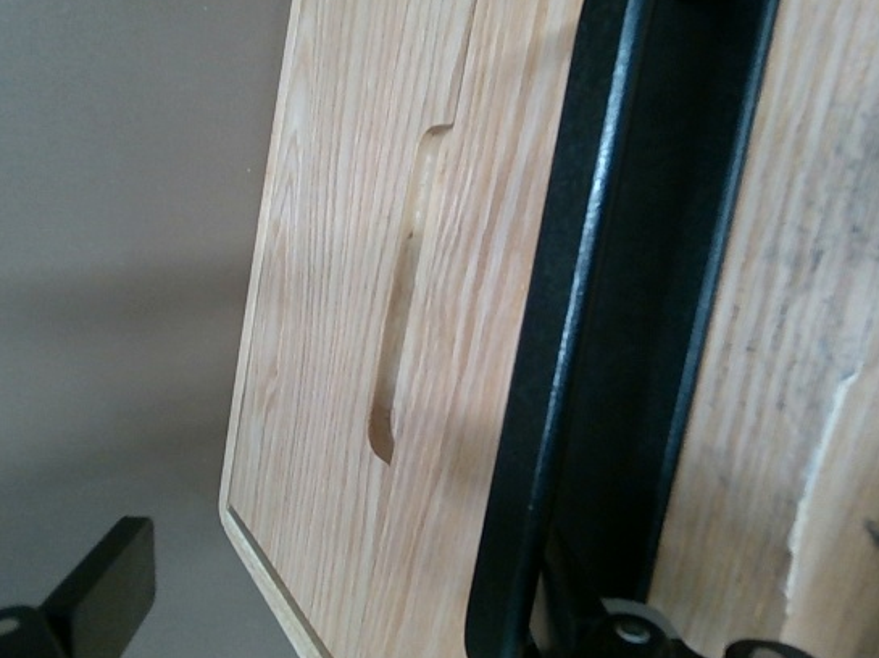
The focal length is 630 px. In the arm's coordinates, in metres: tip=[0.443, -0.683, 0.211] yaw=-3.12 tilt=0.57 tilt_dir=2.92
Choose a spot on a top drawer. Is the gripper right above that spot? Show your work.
Top drawer: pixel (828, 145)
Spot straight below the gripper: (332, 497)
Offset right in the picture ≈ 0.056 m
Offset up in the picture ≈ 0.091 m
Picture right, in the arm's axes = (cos(yaw), sin(yaw)) = (cos(-3.12), sin(-3.12)) = (-1.000, -0.022)
Picture up, in the arm's axes = (-sin(yaw), cos(yaw)) = (0.022, -1.000)
Move = offset right × picture right + offset up × picture up = 0.056 × (-1.000, -0.022) + 0.091 × (0.022, -1.000) = (-0.054, -0.092) m
Goal = tip + move = (0.443, -0.683) + (-0.054, -0.092) = (0.389, -0.775) m
Length of the move = √((-0.054)² + (-0.092)²) = 0.107 m
Lined up (within 0.02 m)? 0.107 ≥ 0.02, so no
